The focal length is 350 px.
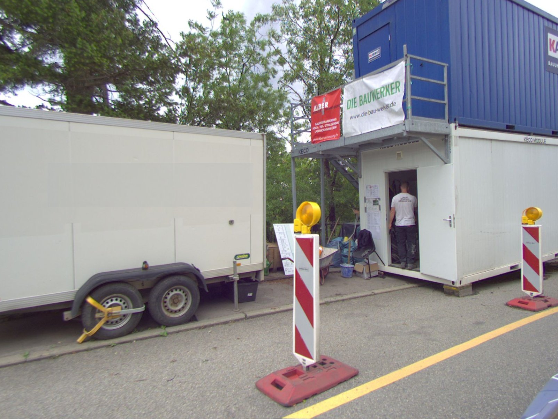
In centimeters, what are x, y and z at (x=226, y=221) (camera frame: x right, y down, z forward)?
(-76, 17, 506)

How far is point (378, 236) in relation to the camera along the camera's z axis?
25.5 ft

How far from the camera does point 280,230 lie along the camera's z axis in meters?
7.82

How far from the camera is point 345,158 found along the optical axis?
7.76 m

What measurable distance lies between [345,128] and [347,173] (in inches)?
110

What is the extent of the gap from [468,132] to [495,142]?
89 centimetres

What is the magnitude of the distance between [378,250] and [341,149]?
2356mm

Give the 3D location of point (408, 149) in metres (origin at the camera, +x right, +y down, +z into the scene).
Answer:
(2.62, -1.16, 6.94)

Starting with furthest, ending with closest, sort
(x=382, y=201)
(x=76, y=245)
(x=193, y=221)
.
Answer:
1. (x=382, y=201)
2. (x=193, y=221)
3. (x=76, y=245)

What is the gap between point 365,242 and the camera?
7.58m

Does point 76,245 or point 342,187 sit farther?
point 342,187

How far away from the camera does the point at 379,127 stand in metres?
6.04

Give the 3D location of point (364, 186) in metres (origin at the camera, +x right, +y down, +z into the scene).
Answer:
(2.00, -0.51, 8.07)

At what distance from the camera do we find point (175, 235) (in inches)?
182

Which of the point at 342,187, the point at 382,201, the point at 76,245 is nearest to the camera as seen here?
the point at 76,245

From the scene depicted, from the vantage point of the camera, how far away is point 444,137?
6.17 m

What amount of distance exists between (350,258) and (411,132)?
328cm

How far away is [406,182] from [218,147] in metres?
4.18

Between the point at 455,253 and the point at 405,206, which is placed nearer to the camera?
the point at 455,253

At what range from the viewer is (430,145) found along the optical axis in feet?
19.9

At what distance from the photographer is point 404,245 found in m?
7.18

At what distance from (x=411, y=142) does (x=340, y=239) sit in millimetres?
2977

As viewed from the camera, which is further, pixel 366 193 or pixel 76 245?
pixel 366 193
